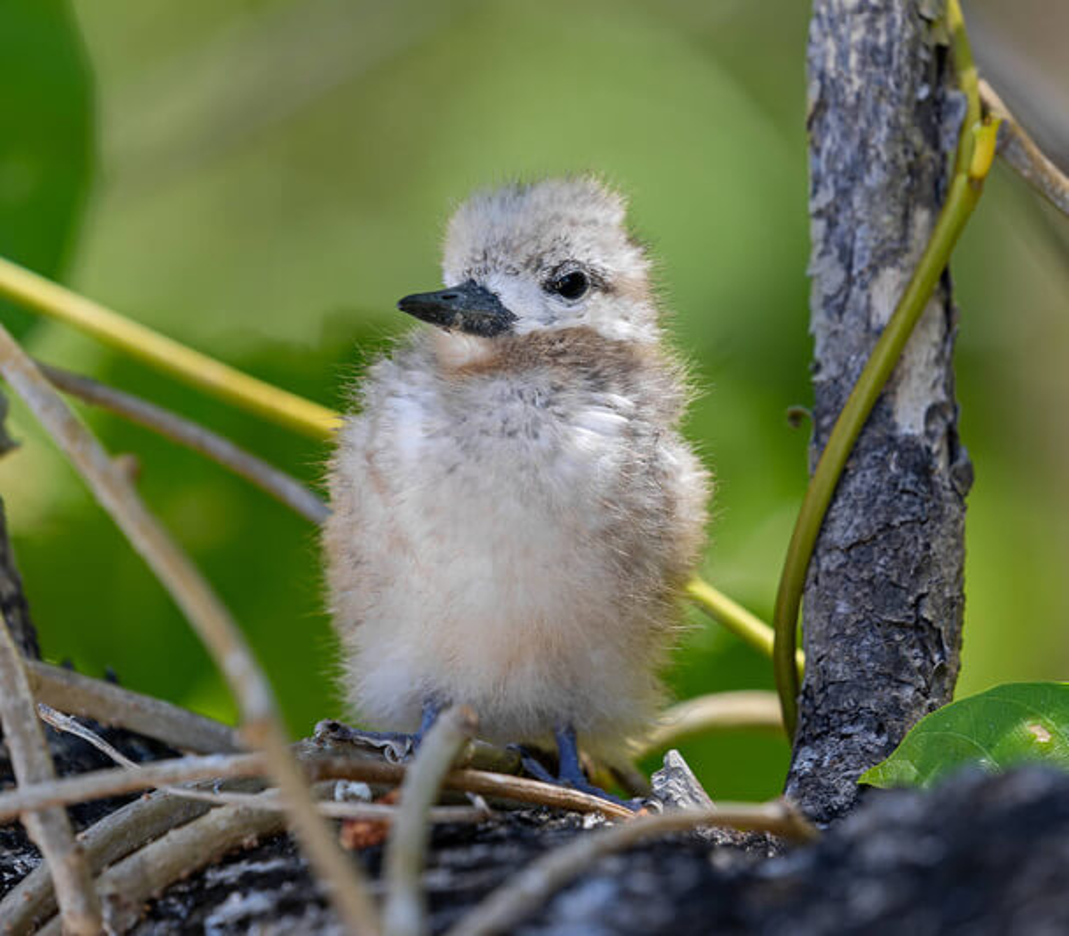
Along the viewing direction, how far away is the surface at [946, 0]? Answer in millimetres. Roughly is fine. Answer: 438
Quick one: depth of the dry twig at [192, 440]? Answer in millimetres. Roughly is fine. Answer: 492
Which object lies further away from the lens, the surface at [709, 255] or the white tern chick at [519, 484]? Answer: surface at [709, 255]
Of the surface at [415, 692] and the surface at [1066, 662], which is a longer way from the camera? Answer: surface at [1066, 662]
